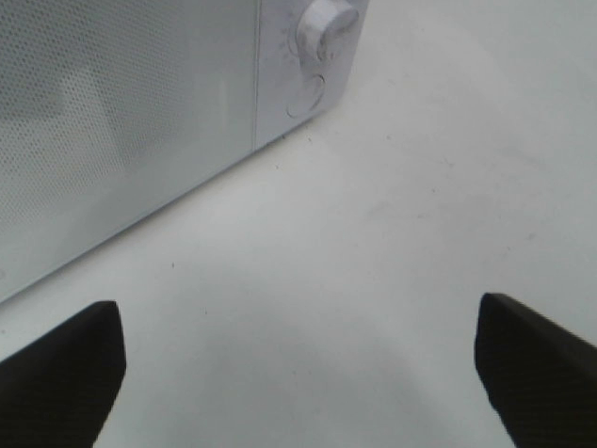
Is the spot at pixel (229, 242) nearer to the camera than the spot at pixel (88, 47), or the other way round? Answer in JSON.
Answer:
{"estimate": "spot at pixel (88, 47)"}
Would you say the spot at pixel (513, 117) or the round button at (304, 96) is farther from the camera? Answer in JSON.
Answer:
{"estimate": "spot at pixel (513, 117)"}
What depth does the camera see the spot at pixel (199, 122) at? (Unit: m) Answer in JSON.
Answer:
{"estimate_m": 0.271}
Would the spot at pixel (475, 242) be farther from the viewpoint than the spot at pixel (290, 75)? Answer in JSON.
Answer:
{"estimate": true}
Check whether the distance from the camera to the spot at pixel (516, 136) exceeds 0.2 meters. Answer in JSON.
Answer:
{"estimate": true}
